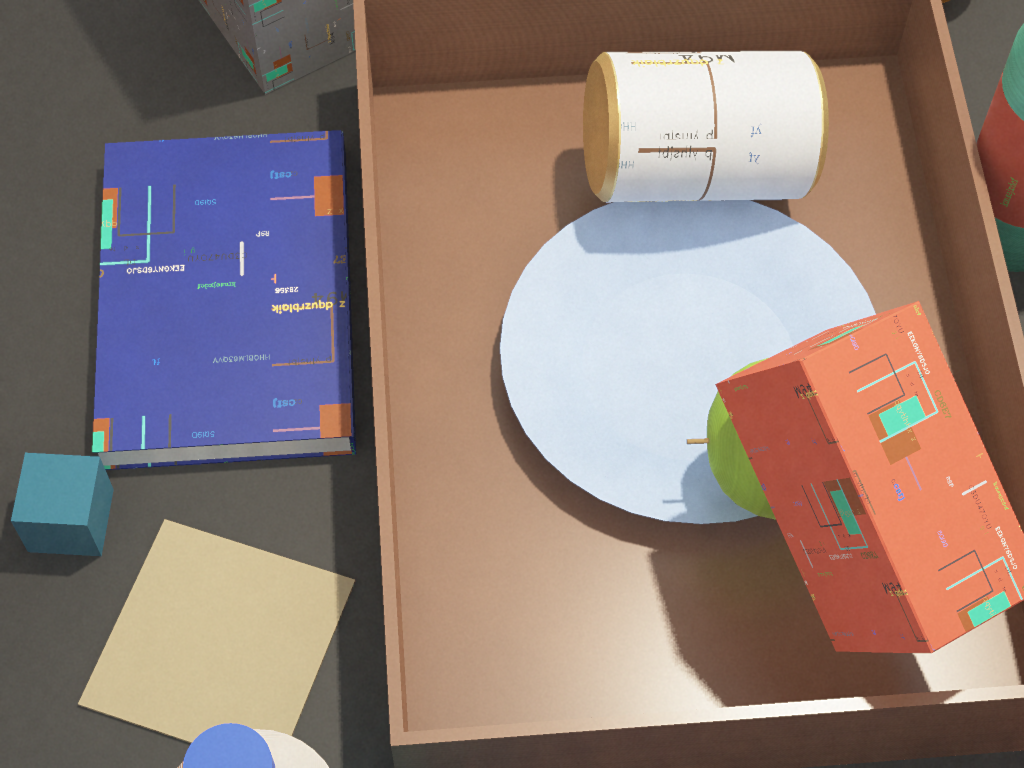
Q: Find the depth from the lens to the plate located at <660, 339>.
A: 94.2 centimeters
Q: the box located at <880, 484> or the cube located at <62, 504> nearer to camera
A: the box
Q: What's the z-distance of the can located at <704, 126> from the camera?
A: 90.7 centimeters
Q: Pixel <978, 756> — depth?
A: 84.5 centimeters
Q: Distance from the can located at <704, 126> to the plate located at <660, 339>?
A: 10.9 centimeters
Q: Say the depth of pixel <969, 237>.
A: 92.1 centimeters
